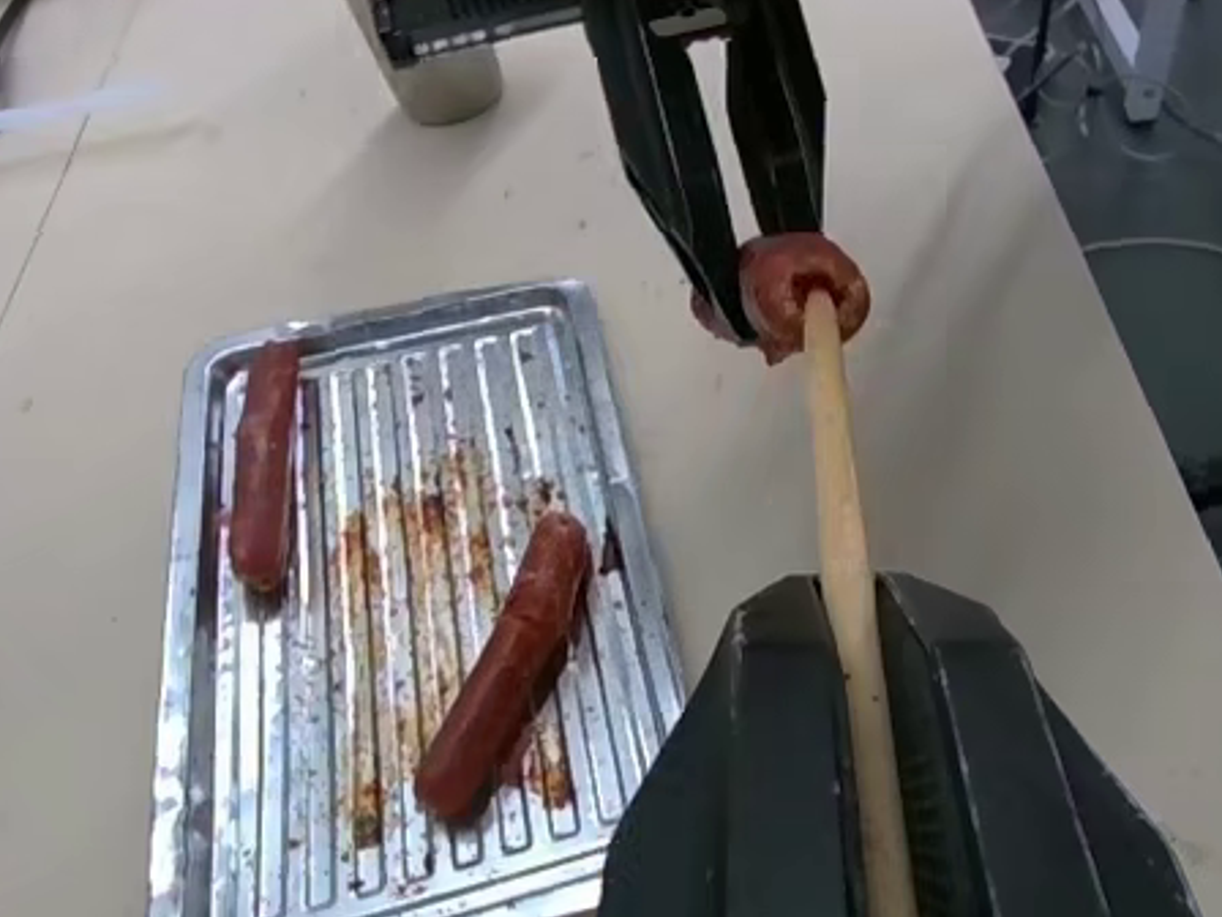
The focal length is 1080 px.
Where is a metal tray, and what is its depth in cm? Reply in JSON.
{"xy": [454, 413], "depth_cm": 34.8}
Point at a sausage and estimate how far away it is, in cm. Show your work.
Position in the image: (508, 686)
Endpoints: (440, 817), (582, 528)
Size in the image = sqrt((582 - 440)**2 + (817 - 528)**2) = 322 px
Actual size ~ 8.6 cm
Depth = focal length * actual size / size in the image = 1080 * 8.6 / 322 = 28.8 cm
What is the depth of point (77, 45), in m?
0.538
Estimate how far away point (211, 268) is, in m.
0.417
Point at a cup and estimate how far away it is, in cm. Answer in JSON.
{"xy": [448, 88], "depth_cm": 44.5}
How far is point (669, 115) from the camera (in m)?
0.191
